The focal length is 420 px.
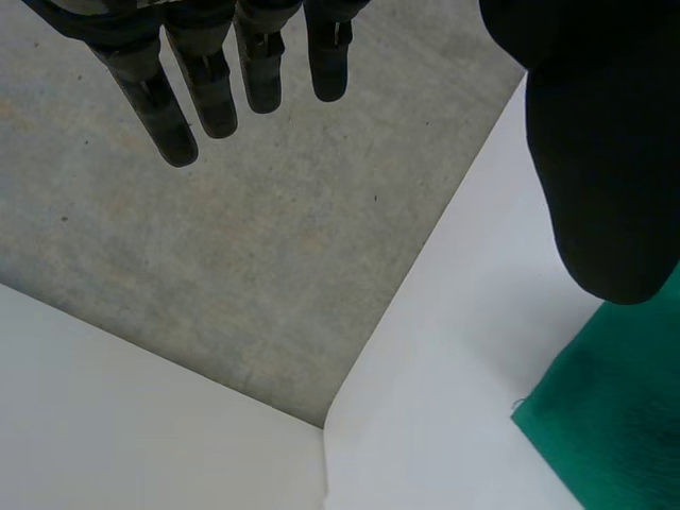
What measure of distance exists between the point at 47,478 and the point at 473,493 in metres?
0.352

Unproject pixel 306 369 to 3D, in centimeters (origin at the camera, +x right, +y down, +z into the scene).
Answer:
(-5.4, 17.5, 65.8)

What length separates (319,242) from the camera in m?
0.619

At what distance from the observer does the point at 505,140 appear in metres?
0.540

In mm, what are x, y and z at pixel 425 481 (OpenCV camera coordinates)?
(70, 185, 344)

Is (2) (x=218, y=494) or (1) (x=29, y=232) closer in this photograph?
(2) (x=218, y=494)

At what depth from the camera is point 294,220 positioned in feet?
1.997

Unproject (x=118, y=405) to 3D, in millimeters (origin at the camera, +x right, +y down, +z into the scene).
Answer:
(-257, 170, 478)

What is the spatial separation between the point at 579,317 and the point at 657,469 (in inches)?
4.07

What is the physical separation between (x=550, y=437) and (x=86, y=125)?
0.630 metres

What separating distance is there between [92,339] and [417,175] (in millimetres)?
509

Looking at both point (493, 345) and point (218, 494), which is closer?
point (493, 345)

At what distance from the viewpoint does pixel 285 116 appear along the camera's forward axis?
1.898 ft

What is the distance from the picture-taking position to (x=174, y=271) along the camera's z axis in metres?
0.608

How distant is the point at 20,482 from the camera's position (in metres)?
0.340

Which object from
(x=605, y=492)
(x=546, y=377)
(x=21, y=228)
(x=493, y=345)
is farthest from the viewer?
(x=21, y=228)

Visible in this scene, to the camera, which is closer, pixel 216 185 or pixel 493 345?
pixel 493 345

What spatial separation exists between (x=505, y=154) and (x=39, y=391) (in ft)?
1.948

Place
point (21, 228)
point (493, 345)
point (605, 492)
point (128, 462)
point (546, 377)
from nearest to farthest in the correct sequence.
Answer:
point (605, 492) → point (546, 377) → point (493, 345) → point (128, 462) → point (21, 228)

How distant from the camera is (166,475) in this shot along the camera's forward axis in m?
0.421

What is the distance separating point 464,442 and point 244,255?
402 millimetres

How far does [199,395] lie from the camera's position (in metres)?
0.576

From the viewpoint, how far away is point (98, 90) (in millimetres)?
550
